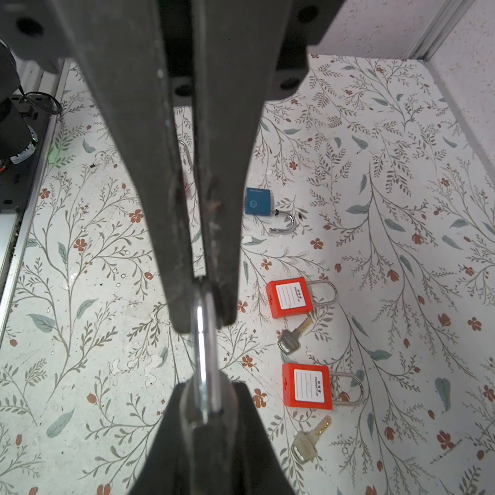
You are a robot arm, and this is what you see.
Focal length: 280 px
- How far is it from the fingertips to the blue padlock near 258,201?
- The separation between the fingertips and the blue padlock near 258,201 measures 31.5 centimeters.
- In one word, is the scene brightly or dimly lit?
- Brightly
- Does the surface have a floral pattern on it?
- Yes, flowers and leafy vines
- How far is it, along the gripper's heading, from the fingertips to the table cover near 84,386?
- The forward distance from the fingertips along the gripper's axis to the table cover near 84,386 is 13.4 centimeters.
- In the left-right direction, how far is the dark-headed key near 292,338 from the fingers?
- The side offset from the fingertips to the dark-headed key near 292,338 works out to 9.7 centimeters to the right.
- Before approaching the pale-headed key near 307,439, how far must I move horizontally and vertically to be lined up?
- Lining up the fingers on the pale-headed key near 307,439 means moving them 10.0 centimeters to the right and 21.3 centimeters down.
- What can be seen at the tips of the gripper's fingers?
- A shiny, silvery metal piece
